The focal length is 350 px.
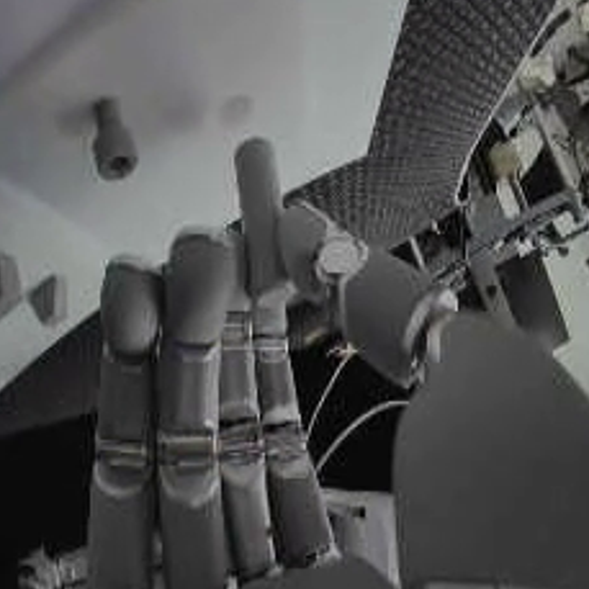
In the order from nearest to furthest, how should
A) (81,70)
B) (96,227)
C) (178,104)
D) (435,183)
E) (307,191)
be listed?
1. (81,70)
2. (178,104)
3. (96,227)
4. (307,191)
5. (435,183)

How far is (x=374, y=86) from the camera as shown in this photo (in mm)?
191

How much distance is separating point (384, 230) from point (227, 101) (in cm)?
39.9

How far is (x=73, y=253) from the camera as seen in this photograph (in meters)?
0.166

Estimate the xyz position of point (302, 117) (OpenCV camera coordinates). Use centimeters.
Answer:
(0.3, -7.9, 18.7)

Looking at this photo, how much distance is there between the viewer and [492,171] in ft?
3.996

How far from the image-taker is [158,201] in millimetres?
181

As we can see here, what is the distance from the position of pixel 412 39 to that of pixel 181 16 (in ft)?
0.423

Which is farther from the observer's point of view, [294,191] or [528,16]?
[294,191]

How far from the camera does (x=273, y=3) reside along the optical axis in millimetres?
110

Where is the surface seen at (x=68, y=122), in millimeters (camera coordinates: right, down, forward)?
(-78, -49, 103)

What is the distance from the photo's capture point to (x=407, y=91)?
21.3 cm

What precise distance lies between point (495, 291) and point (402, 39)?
1130 millimetres

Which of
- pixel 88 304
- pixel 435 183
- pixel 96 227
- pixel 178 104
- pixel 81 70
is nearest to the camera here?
pixel 81 70

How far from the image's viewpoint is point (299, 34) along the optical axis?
0.131 meters

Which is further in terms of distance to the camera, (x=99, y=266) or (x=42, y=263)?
(x=99, y=266)

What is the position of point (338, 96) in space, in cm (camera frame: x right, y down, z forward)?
(2.2, -9.0, 18.5)

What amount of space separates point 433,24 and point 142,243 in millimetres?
195

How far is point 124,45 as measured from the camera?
93mm

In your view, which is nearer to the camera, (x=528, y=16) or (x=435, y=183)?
(x=528, y=16)

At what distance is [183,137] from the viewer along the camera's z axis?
0.492 ft

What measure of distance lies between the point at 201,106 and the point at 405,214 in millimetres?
394

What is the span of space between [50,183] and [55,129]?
0.083 ft
